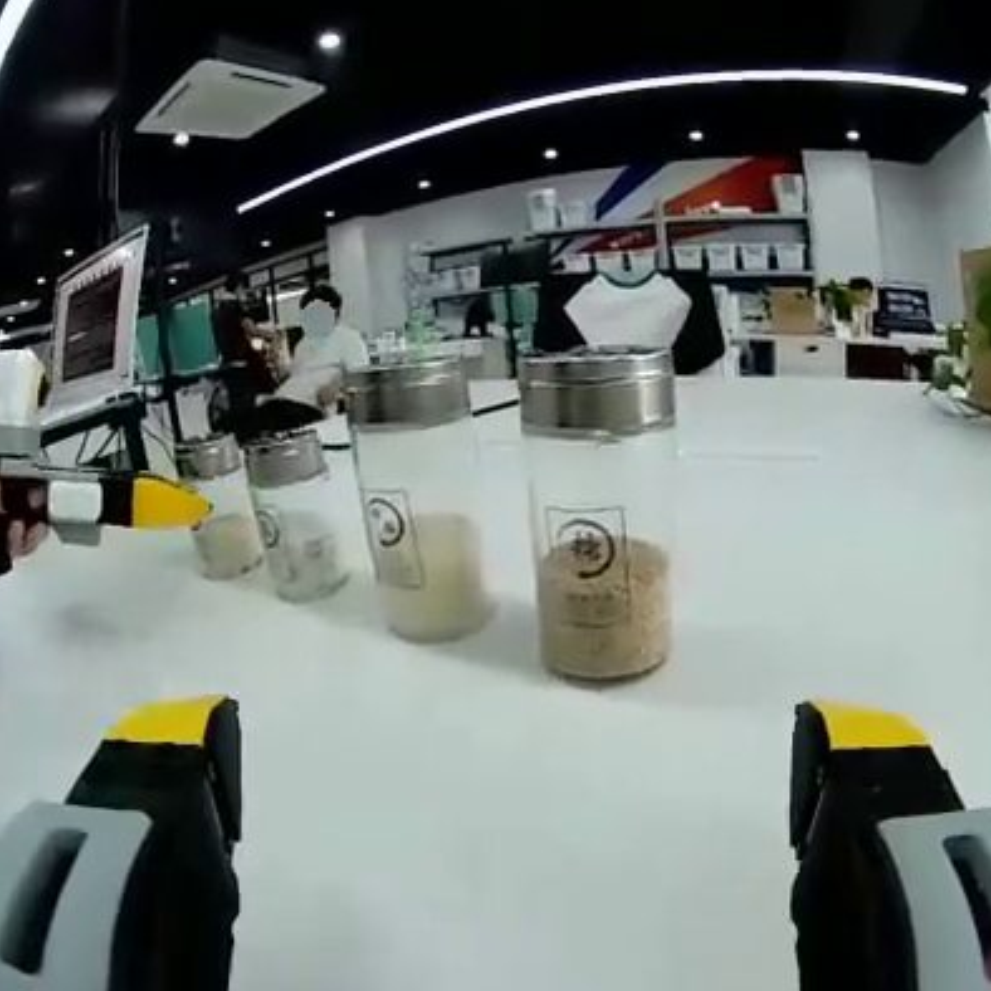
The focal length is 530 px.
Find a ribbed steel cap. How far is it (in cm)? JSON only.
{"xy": [612, 388], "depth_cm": 15.7}
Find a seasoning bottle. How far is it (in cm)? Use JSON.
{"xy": [287, 476], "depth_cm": 25.3}
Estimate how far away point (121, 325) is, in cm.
58.2
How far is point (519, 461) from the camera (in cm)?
51.5
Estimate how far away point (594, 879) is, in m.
0.11
